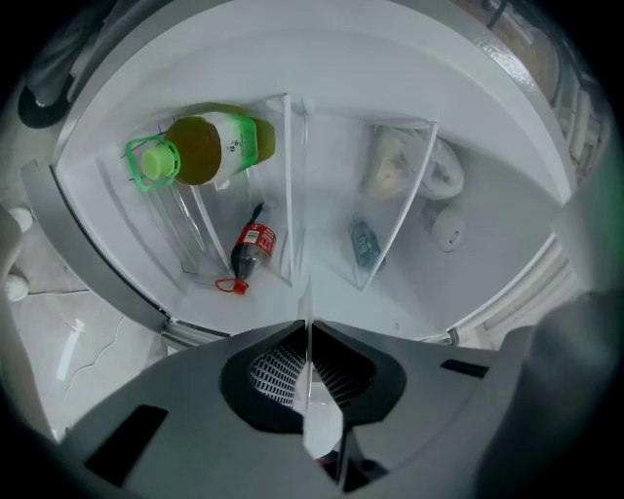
Input: How much greater is the camera distance to the surface at (395,172) than to the surface at (209,157)?
Output: 197 mm.
Input: In this picture, how far from the camera is the surface at (357,211)?
Output: 530 mm.
Input: distance from camera to the surface at (420,263)?
Output: 412 mm.
Input: What is the distance between the camera and the surface at (283,188)?
Output: 488 mm.
Input: What's the camera's distance to the surface at (445,227)?
Output: 311 mm.
Input: Give me the depth of the surface at (351,295).
Output: 394 mm.
